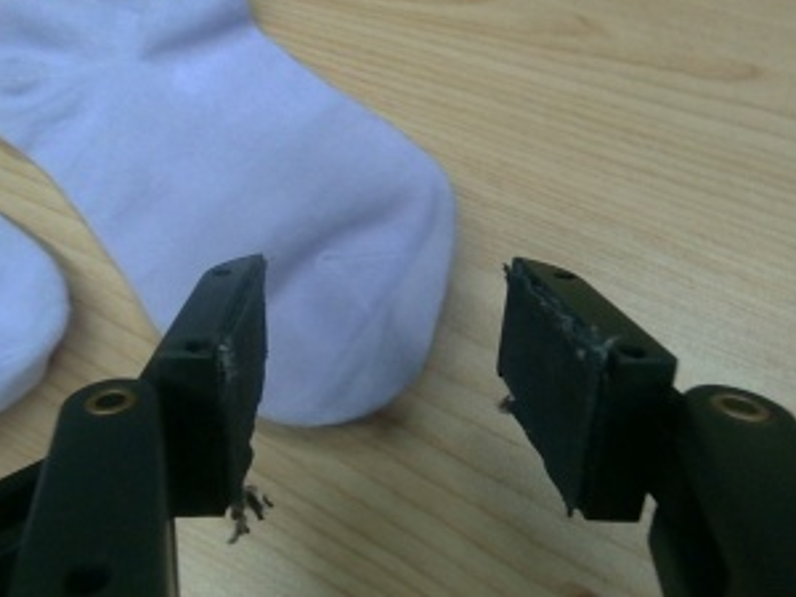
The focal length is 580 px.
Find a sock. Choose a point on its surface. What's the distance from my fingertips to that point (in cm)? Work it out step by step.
Where the fingertips would meet: at (373, 311), depth ≈ 11.2 cm
Sock: at (218, 160), depth ≈ 17.3 cm
Ahead = object depth - fingertip depth = 17.3 - 11.2 = 6.1 cm
Right of the fingertips ≈ -4.2 cm
Down from the fingertips ≈ -4.2 cm
Straight-line distance = √(ahead² + right² + down²) = √(6.1² + (-4.2)² + (-4.2)²) = 8.5 cm
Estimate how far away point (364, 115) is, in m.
0.17
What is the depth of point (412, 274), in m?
0.15
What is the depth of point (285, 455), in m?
0.14
